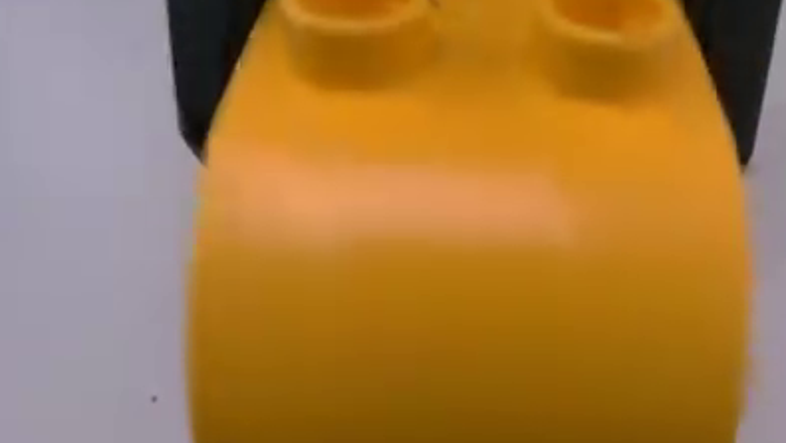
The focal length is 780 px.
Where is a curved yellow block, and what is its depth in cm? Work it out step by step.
Location: (469, 296)
Opposite edges: (201, 193), (743, 209)
Apparent size = sqrt((743 - 201)^2 + (209 - 193)^2) = 542 px
Real size ≈ 3.4 cm
Distance from the camera = focal length * real size / apparent size = 780 * 3.4 / 542 = 4.9 cm
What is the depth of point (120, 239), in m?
0.147
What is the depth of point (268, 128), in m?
0.050
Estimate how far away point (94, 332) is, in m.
0.132
